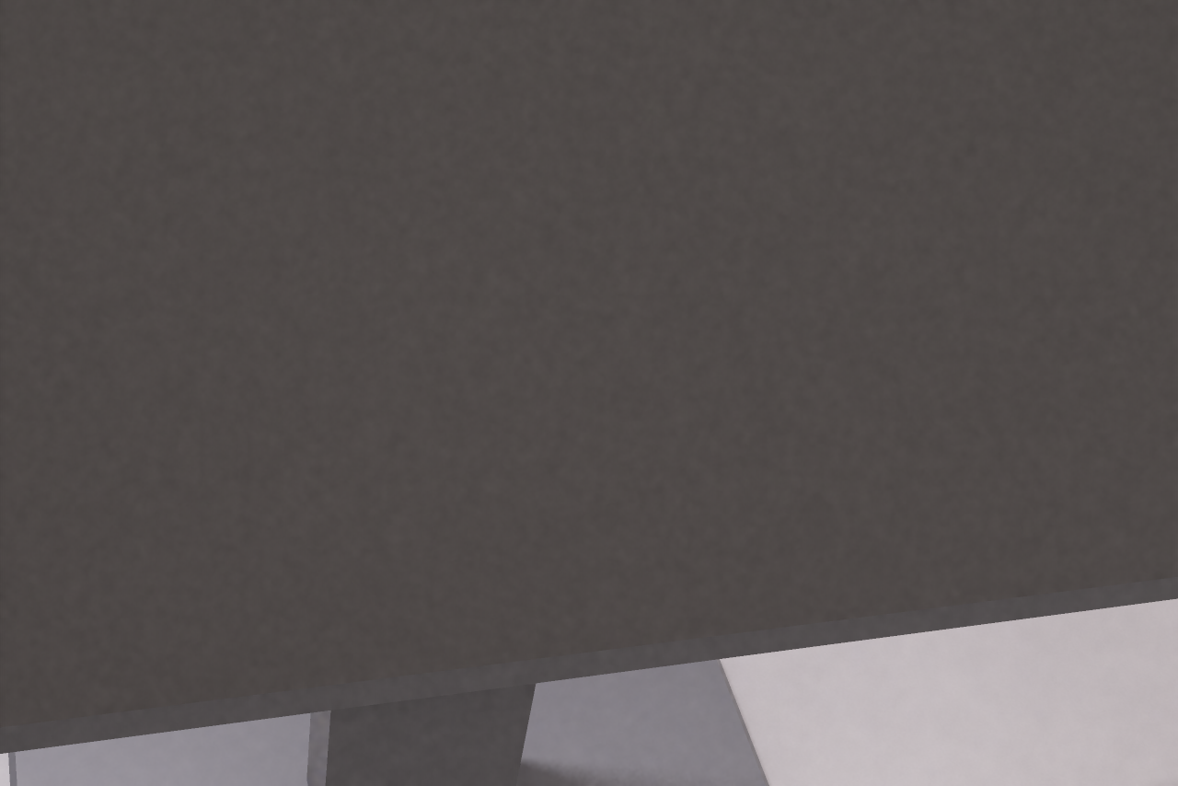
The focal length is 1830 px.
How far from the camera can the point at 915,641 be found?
24.40 inches

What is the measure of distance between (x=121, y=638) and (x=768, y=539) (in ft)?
0.52

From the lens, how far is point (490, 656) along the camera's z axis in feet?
1.50

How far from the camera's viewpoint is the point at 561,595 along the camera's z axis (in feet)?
1.47

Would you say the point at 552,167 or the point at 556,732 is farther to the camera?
the point at 556,732

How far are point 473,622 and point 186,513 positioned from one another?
3.32 inches

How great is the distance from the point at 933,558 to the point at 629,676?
0.14 metres

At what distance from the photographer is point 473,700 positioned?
48.7 centimetres

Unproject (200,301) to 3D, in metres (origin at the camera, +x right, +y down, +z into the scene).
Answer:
(-0.075, -0.018, 0.354)

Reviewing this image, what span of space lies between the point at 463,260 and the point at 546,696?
23.8 cm

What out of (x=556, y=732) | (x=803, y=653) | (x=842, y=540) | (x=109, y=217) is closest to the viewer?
(x=109, y=217)

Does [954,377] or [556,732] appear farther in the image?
[556,732]

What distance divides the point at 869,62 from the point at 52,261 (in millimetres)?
160

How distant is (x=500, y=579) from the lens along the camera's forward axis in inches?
17.23

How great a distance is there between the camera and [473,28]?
327 mm

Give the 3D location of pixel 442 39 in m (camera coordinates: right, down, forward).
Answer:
(-0.026, -0.063, 0.327)

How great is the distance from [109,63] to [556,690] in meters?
0.31

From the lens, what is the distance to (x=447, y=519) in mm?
418

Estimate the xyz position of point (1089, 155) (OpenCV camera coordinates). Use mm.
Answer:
(107, -51, 390)

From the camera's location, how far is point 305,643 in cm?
43.5

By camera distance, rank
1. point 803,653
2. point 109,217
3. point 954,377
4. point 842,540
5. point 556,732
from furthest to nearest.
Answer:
1. point 803,653
2. point 556,732
3. point 842,540
4. point 954,377
5. point 109,217

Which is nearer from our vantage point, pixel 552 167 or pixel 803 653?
pixel 552 167

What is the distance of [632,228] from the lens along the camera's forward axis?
370 millimetres
